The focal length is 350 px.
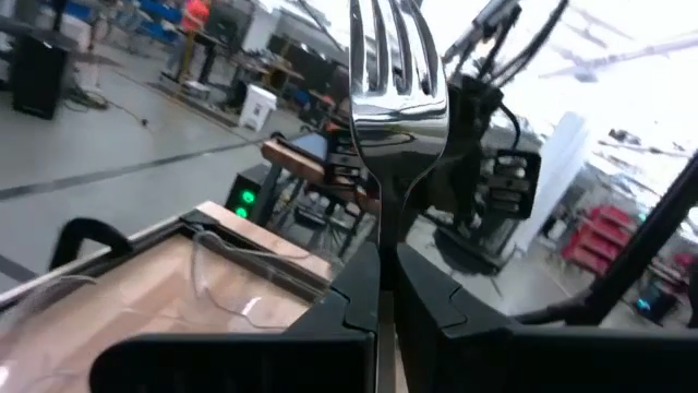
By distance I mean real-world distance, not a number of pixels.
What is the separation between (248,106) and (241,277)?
491.7 cm

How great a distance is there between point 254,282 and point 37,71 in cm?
317.1

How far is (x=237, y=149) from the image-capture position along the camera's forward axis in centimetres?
432.3

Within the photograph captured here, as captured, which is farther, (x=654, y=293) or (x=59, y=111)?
(x=654, y=293)

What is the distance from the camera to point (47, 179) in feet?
6.92

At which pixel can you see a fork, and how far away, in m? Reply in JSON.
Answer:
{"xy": [394, 88], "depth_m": 0.109}

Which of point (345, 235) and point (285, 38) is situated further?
point (285, 38)

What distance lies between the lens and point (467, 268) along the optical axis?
108.22 inches

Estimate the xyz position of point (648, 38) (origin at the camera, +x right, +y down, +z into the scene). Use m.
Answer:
(2.890, -1.560, 3.398)

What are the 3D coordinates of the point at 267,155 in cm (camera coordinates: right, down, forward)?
(-39.8, -20.8, 168.6)

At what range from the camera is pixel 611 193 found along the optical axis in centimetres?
491.7

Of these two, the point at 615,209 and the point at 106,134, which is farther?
the point at 615,209

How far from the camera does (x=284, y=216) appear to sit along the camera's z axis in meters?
2.55

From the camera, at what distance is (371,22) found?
0.371 feet

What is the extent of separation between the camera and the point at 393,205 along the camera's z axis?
0.349 ft

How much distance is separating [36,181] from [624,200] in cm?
634.8

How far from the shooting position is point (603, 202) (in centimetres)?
503.2

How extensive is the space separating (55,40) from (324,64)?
10.434 feet
